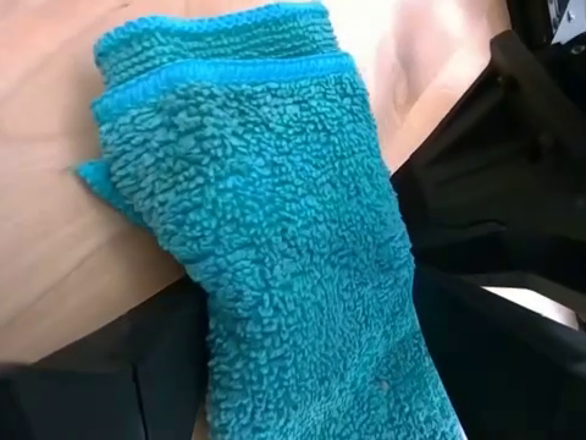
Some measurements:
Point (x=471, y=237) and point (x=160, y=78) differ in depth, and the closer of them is point (x=160, y=78).
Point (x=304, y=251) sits 9 centimeters from the camera.
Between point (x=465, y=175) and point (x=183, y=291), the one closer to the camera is point (x=183, y=291).
